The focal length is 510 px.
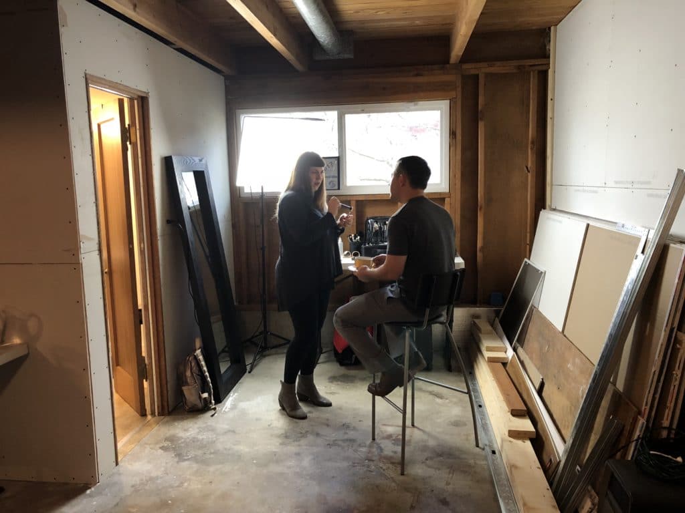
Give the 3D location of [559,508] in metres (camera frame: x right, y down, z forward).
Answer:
(0.85, 0.99, 2.01)

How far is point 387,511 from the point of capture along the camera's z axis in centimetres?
218

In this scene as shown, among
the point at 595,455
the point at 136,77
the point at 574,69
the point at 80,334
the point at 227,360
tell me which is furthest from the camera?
the point at 227,360

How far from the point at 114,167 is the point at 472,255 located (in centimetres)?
274

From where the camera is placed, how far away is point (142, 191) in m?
2.95

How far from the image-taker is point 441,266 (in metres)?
2.48

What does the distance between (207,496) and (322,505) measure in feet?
1.73

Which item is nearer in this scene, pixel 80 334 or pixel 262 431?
pixel 80 334

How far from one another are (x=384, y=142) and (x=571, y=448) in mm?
2794

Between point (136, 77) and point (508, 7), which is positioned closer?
point (136, 77)

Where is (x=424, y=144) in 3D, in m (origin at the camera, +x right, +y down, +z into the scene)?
(0.66, -0.91, 4.16)

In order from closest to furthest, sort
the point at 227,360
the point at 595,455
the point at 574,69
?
the point at 595,455
the point at 574,69
the point at 227,360

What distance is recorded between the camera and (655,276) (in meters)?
2.00

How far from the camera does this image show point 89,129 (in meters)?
2.35

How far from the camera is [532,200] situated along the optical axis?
13.2 ft

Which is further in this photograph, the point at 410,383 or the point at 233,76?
the point at 233,76

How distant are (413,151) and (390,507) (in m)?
2.79

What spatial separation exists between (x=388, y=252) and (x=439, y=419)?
118cm

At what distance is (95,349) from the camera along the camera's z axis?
7.87 feet

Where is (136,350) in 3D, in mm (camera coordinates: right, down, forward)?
(-1234, 564, 3076)

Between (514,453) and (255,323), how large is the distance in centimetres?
264

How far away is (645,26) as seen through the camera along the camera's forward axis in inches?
91.0

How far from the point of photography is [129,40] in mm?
2746
